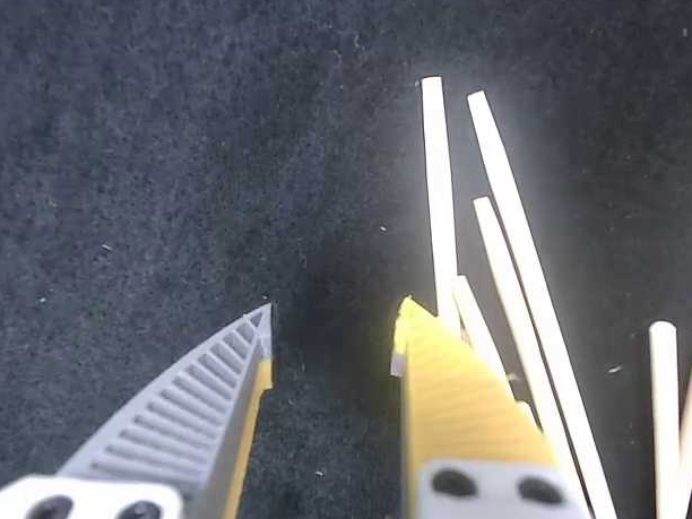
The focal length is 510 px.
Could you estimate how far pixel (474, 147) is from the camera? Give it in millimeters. Estimated at 129 mm.
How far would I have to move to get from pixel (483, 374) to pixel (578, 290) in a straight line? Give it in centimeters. They're about 4.8 cm apart.
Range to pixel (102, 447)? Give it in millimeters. Roughly 81 mm from the viewpoint.
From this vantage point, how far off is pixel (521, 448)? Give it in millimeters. 87 mm or so.
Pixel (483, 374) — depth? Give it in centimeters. About 10.6 cm.
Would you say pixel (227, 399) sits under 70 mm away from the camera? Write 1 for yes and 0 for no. 0
